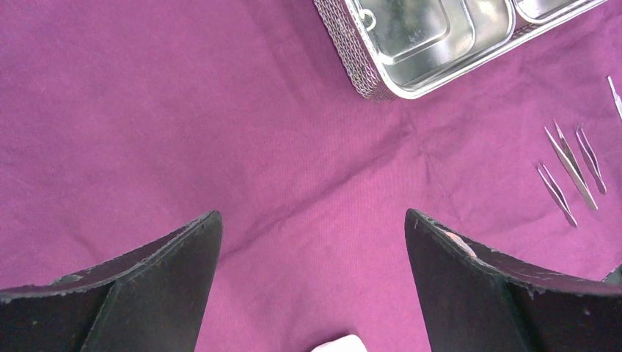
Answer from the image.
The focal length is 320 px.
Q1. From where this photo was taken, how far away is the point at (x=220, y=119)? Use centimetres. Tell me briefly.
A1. About 28.1 cm.

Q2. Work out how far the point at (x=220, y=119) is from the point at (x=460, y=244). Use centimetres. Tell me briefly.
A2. Straight line: 23.5 cm.

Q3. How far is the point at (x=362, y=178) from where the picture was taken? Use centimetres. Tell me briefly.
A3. Roughly 31.8 cm.

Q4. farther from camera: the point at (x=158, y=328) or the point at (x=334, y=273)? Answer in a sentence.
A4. It's the point at (x=334, y=273).

